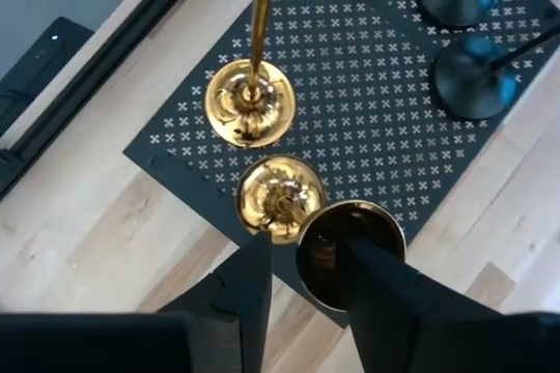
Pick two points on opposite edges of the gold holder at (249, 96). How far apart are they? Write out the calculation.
Actual size ~ 5.4 cm
Edges: (207, 87), (277, 68)
Size in pixels = sqrt((277 - 207)**2 + (87 - 68)**2) = 73 px
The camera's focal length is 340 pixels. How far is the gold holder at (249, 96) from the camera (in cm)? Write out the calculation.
Distance = focal length * actual size / size in pixels = 340 * 5.4 / 73 = 25.2 cm
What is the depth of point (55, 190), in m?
0.377
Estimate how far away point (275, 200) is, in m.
0.246
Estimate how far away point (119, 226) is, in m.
0.383
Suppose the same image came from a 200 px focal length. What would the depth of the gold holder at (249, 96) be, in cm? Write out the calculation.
Distance = focal length * actual size / size in pixels = 200 * 5.4 / 73 = 14.8 cm
